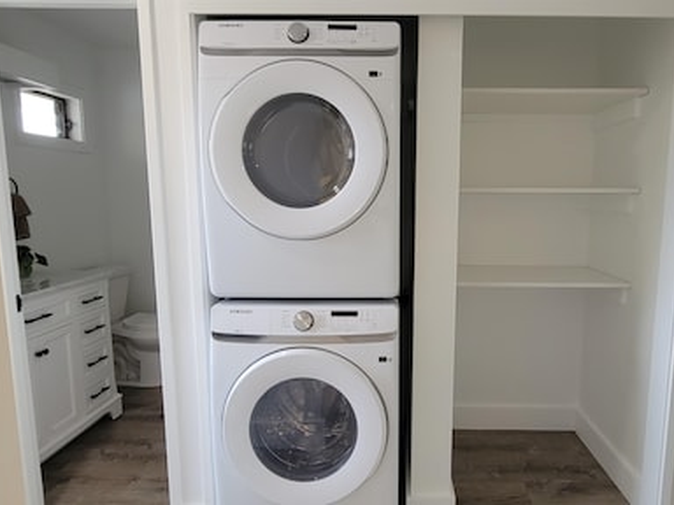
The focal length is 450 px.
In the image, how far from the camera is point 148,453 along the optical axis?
7.36 ft

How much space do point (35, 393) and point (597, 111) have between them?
273 cm

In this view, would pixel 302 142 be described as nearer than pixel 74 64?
Yes

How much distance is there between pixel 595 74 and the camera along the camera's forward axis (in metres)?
1.97

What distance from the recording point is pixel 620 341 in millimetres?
1767

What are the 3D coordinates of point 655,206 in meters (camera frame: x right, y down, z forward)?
(1.18, -0.17, 1.51)

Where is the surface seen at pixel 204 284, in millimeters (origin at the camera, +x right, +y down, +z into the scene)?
(-430, 109, 1569)

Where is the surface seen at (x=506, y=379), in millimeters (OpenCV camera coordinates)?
(893, 665, 2234)

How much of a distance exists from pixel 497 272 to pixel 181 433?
1.42m

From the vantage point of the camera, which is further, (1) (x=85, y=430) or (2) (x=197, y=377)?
(1) (x=85, y=430)

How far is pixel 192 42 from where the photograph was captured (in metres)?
1.48

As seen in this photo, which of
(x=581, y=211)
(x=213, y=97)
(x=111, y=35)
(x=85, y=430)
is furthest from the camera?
(x=111, y=35)

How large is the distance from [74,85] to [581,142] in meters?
2.94

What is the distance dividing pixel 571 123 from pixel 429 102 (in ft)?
3.22

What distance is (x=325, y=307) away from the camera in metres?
1.43

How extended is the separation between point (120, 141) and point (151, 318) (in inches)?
47.7

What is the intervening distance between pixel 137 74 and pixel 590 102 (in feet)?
9.15

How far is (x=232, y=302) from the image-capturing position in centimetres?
151

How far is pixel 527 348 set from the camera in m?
2.20

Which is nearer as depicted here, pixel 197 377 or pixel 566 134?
pixel 197 377

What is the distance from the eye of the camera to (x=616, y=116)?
68.7 inches

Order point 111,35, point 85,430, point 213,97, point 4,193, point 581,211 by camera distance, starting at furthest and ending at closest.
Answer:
point 111,35 > point 85,430 > point 581,211 > point 4,193 > point 213,97

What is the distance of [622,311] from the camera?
176cm
